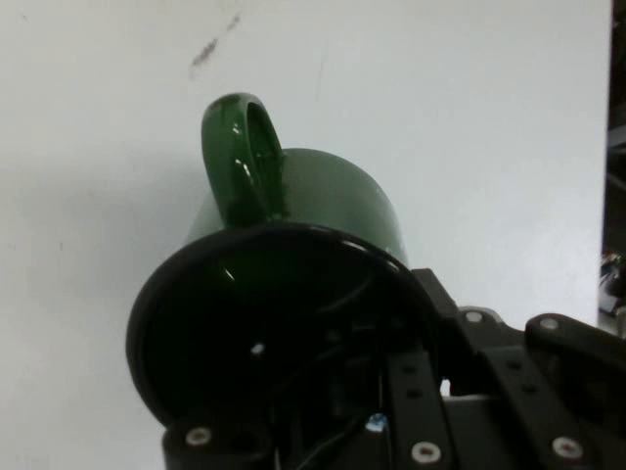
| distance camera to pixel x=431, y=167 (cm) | 35.8 |
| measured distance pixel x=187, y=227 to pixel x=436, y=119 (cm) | 16.5 |
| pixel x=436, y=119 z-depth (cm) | 35.8 |
